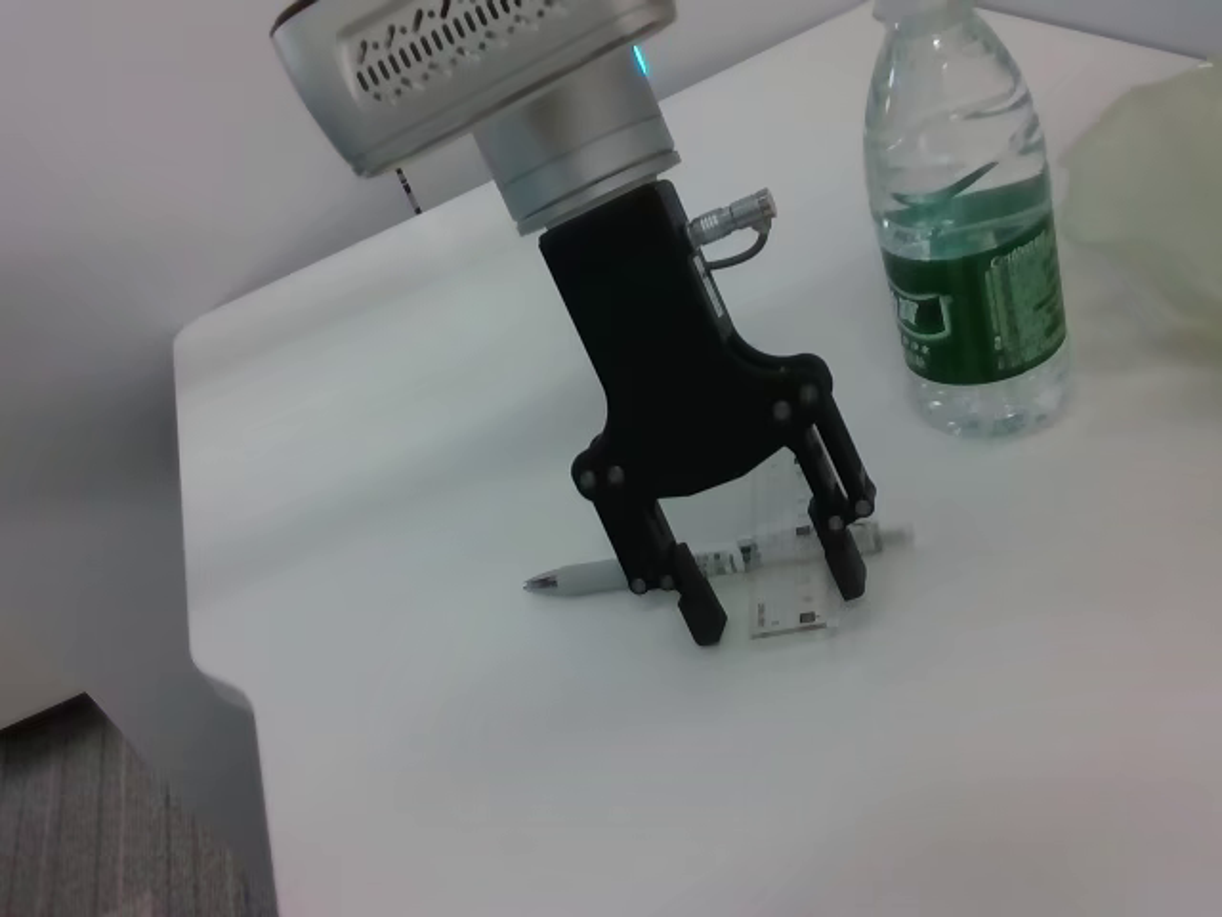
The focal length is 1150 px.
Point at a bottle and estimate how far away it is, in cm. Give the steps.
Pixel: (967, 232)
Edge pixels: (876, 225), (1052, 207)
Size in pixels = √((1052 - 876)² + (225 - 207)²) = 177 px
Physical size ≈ 5.8 cm
Distance from the camera = focal length · physical size / size in pixels = 1150 · 5.8 / 177 = 37.7 cm
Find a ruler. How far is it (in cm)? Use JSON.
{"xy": [795, 612], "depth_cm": 40.2}
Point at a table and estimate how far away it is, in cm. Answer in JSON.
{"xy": [480, 763], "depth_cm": 39.4}
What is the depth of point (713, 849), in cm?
33.8
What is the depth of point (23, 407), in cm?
78.3
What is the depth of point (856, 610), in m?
0.394
